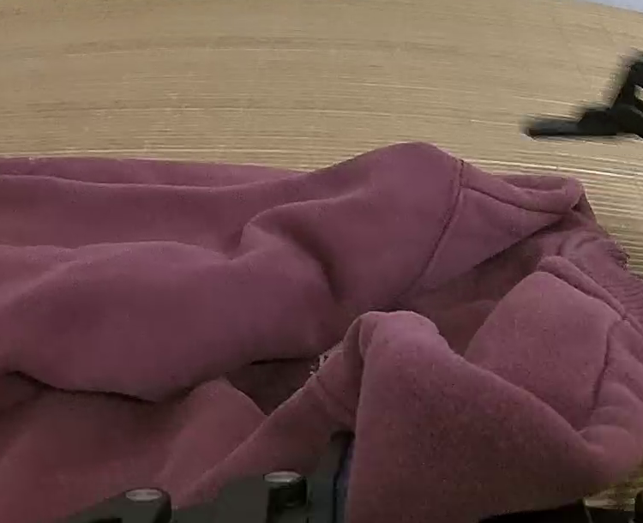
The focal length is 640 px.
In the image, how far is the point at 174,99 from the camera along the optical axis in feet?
1.728

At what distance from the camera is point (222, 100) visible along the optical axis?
523 millimetres

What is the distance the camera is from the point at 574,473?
87 mm

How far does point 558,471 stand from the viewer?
87 millimetres

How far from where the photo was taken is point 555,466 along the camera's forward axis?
0.287 feet

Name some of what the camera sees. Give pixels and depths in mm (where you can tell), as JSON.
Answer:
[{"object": "bamboo-slat table", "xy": [257, 66], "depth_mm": 563}, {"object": "maroon sweatshirt", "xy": [86, 289]}, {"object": "ribbed cuff", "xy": [609, 272]}]

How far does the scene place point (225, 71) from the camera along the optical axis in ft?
1.824
